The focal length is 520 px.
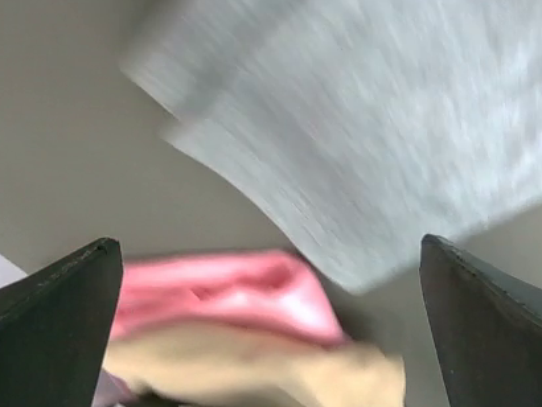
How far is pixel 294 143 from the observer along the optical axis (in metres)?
0.237

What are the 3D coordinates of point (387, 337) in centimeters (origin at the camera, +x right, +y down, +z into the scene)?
(6.9, 7.9, 30.9)

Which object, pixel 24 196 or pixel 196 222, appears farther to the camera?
pixel 24 196

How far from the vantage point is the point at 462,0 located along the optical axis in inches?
7.02

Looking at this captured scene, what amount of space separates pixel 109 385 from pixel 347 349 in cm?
16.0

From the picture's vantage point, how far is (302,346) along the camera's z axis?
0.281m

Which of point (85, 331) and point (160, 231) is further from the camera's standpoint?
point (160, 231)

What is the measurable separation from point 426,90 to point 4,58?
20.1 cm

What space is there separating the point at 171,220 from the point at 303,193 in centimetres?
8.3

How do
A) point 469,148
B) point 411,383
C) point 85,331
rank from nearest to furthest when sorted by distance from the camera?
point 85,331
point 469,148
point 411,383

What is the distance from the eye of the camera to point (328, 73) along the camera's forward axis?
8.26 inches

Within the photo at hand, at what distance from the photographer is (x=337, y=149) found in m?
0.233

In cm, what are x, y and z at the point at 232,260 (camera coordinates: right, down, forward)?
(-2.2, 3.3, 29.6)

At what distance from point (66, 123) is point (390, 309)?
203 millimetres

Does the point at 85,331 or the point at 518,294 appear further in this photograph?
the point at 85,331

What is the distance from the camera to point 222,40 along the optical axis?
0.212 meters

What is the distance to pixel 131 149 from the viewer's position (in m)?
0.266

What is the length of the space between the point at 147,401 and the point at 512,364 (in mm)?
261

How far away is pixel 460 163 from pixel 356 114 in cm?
5.0

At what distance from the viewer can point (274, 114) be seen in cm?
22.9

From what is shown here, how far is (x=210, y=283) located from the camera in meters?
0.306

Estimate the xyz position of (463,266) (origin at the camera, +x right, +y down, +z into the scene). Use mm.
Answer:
(43, 14, 117)

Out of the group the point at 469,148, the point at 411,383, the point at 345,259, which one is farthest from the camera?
the point at 411,383
